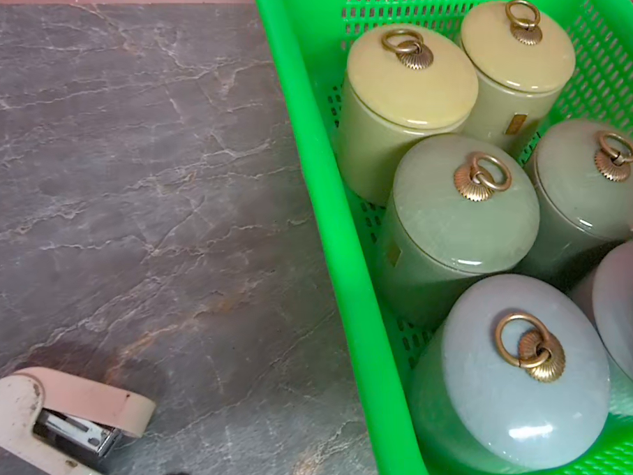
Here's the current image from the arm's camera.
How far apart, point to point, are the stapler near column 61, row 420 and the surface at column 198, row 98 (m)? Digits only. 0.217
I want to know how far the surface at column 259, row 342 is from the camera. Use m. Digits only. 0.292
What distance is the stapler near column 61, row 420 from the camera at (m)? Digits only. 0.254
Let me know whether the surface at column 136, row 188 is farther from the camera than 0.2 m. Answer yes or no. Yes.
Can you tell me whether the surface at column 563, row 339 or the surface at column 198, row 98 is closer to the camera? surface at column 563, row 339
